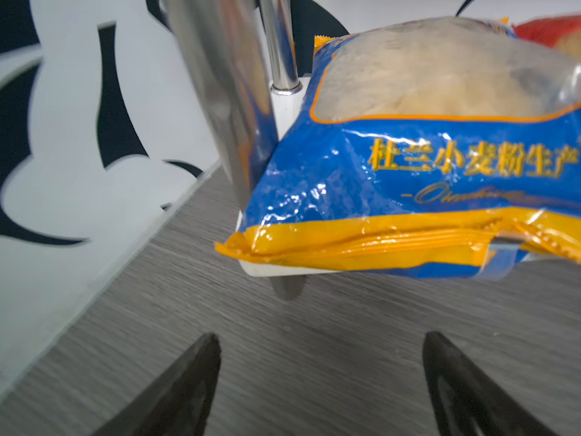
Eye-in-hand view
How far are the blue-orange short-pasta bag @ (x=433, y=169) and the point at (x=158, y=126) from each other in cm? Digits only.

29.8

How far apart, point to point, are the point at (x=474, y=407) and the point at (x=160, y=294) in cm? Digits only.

19.3

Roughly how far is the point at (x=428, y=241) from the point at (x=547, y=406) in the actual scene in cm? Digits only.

12.7

